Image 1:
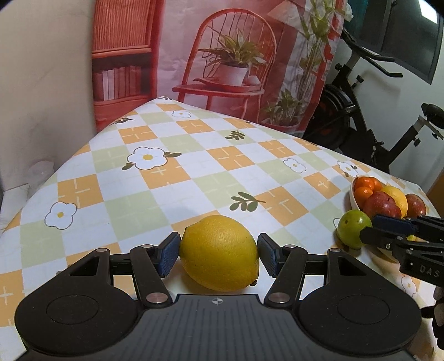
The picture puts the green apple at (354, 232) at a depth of 19.8 cm.
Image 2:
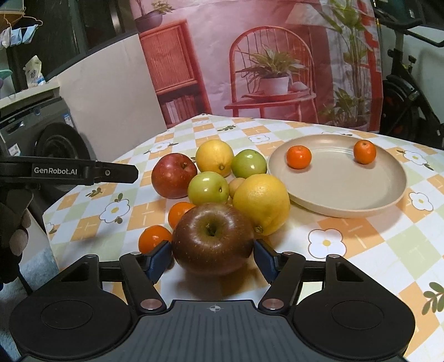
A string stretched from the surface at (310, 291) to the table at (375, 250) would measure 8.4 cm.
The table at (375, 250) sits 14.6 cm from the camera.
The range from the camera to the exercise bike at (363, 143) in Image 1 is 105.3 cm.
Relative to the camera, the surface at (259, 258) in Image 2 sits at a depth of 12.0 cm.
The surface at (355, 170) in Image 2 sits 24.4 cm from the camera.
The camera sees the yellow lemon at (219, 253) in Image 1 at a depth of 12.4 cm.
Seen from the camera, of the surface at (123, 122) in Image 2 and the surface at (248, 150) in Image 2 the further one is the surface at (123, 122) in Image 2.
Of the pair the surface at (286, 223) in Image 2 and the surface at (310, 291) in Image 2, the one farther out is the surface at (286, 223) in Image 2.
